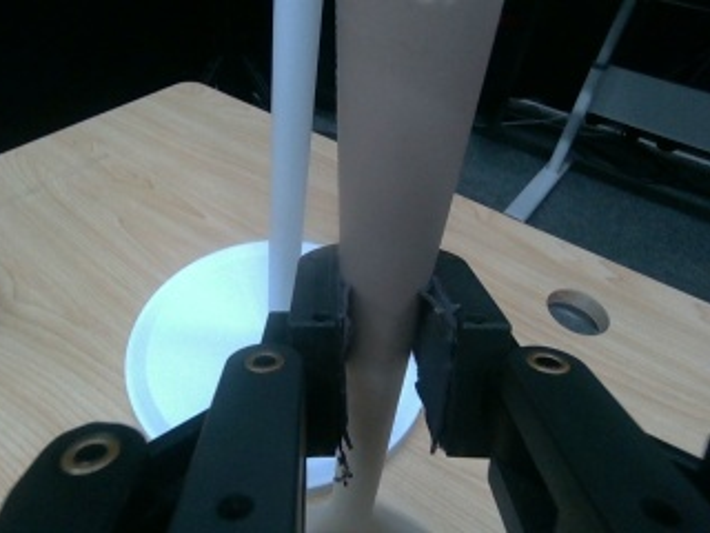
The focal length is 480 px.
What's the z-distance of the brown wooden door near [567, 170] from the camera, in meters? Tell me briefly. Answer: I don't see any brown wooden door in this image.
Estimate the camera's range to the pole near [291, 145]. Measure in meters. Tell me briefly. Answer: I'd estimate 0.230 metres.
